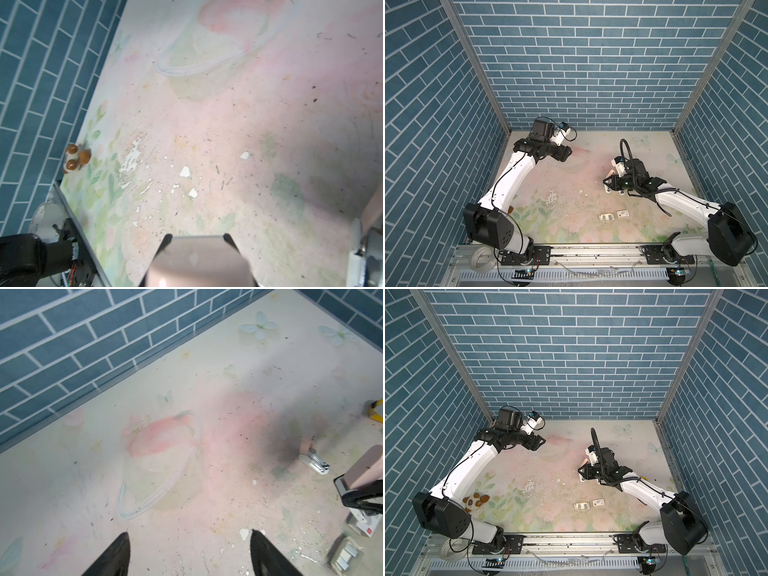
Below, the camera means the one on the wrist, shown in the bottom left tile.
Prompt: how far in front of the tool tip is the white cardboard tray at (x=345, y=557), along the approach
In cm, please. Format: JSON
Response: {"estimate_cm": 12.1}

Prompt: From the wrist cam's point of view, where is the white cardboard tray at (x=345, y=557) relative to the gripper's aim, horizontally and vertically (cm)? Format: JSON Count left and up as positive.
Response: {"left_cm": -30.3, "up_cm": -23.0}

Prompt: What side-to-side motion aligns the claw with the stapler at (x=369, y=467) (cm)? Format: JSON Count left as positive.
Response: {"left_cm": -21.6}

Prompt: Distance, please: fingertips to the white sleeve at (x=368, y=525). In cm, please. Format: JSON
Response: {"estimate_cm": 42.0}

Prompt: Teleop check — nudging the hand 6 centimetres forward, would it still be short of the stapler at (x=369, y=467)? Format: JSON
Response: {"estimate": true}

